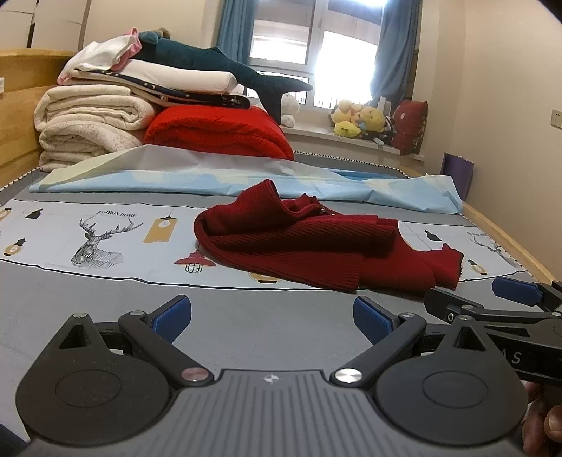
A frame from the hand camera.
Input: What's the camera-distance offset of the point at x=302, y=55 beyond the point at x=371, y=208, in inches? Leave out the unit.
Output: 42.1
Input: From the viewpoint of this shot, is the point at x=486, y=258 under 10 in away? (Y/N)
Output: N.
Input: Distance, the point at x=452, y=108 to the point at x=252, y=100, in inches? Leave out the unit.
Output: 52.5
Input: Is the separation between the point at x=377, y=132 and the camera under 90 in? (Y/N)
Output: Y.
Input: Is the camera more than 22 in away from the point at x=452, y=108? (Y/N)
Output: Y.
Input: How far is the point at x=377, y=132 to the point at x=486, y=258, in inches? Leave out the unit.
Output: 43.9
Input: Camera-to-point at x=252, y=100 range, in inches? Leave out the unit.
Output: 40.9
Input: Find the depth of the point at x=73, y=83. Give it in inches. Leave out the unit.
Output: 27.8
